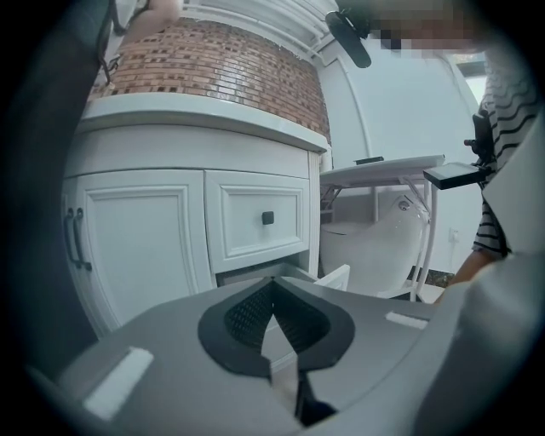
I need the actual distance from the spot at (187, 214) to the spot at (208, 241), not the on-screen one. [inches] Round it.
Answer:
3 in.
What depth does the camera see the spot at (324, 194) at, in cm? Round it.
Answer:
96 cm.
